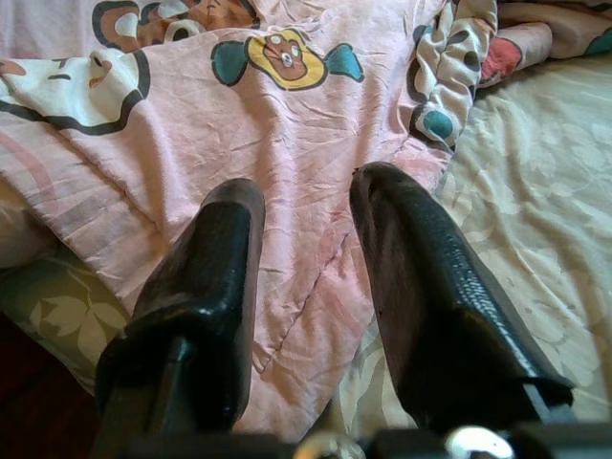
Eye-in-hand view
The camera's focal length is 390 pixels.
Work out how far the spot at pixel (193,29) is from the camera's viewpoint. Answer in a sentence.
I'd estimate 0.449 metres.
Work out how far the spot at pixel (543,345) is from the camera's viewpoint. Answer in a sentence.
I'd estimate 0.259 metres.
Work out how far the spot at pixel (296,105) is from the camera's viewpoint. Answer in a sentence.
I'd estimate 0.333 metres.
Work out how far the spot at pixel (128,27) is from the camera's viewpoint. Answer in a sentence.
I'd estimate 0.429 metres.
